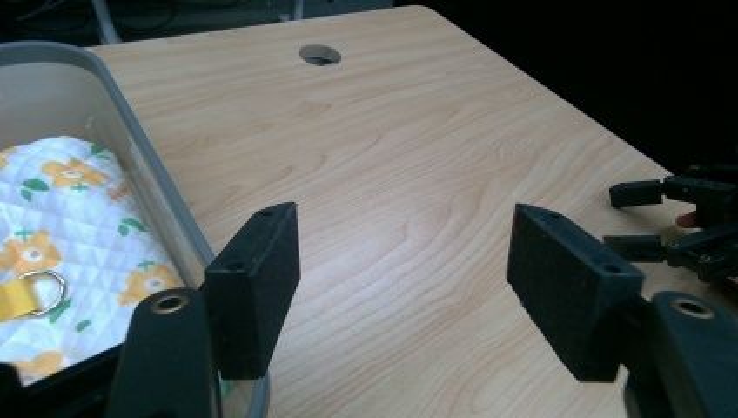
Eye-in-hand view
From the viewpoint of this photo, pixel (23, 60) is 223 mm away.
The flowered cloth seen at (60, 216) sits 208 mm from the camera.
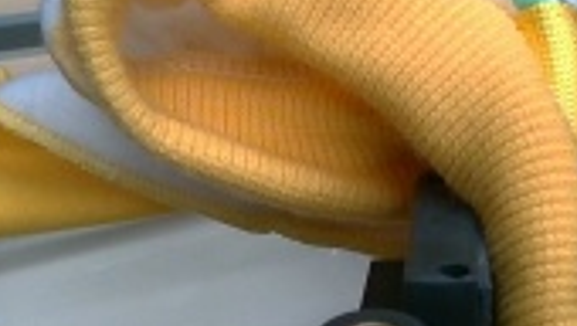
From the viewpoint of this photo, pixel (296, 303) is 280 mm away.
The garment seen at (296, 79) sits 101 mm from the camera.
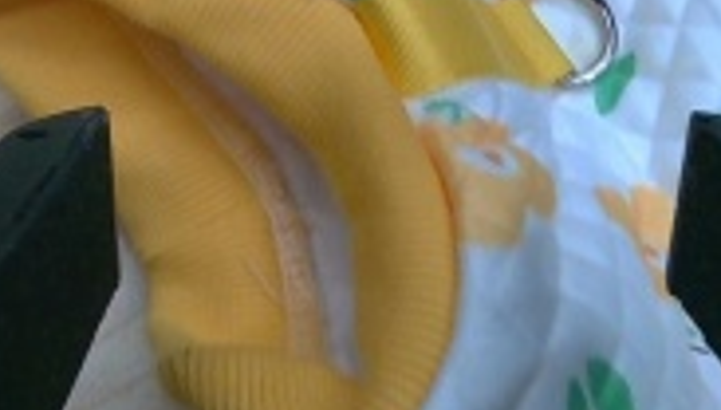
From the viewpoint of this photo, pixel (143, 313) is 152 mm away.
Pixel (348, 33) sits 132 mm from the camera.
